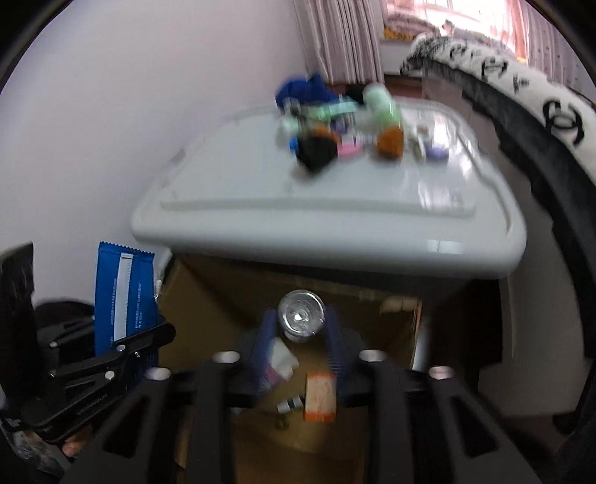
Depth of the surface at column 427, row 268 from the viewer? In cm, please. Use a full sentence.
Measured from the camera, the surface at column 427, row 268 is 21.0cm away.

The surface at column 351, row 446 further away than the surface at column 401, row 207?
yes

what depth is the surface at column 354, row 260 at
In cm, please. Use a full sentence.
The range from the camera to the surface at column 354, row 260 is 23.2cm.

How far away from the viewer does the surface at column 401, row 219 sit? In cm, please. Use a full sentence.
The camera sees the surface at column 401, row 219 at a depth of 23.9cm.

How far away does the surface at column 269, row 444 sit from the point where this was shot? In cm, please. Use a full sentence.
The surface at column 269, row 444 is at a depth of 37.1cm.

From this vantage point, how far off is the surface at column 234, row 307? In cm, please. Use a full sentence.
The range from the camera to the surface at column 234, row 307 is 49.6cm.

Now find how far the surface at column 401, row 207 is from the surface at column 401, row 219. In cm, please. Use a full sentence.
The estimated distance from the surface at column 401, row 207 to the surface at column 401, row 219 is 1.9cm.

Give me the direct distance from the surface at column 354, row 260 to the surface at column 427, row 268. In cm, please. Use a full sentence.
The surface at column 354, row 260 and the surface at column 427, row 268 are 7.9cm apart.

